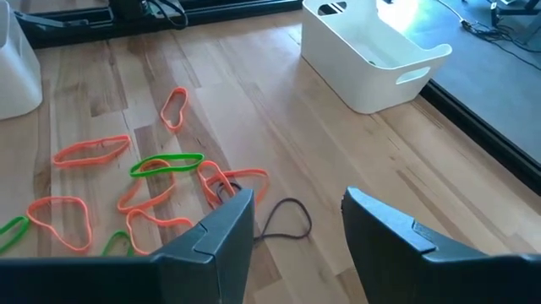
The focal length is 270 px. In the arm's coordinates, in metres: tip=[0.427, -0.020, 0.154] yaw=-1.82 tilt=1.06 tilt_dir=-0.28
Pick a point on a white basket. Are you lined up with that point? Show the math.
White basket: at (374, 80)
Going straight down, the gripper lands at: (276, 294)
Gap right in the image ≈ 0.116 m
Gap up in the image ≈ 0.225 m
Image right, in the arm's axes = (cos(yaw), sin(yaw)) = (cos(-1.82), sin(-1.82)) = (-0.247, -0.969)
Image up, in the arm's axes = (-sin(yaw), cos(yaw)) = (0.969, -0.247)
Move = gap right * image right + gap up * image up = 0.116 * (-0.247, -0.969) + 0.225 * (0.969, -0.247) = (0.189, -0.168) m
Target = tip + move = (0.427, -0.020) + (0.189, -0.168) = (0.616, -0.188) m
Distance to move = sqrt(0.189^2 + (-0.168)^2) = 0.253 m
Lined up (within 0.02 m)? 0.253 >= 0.02, so no
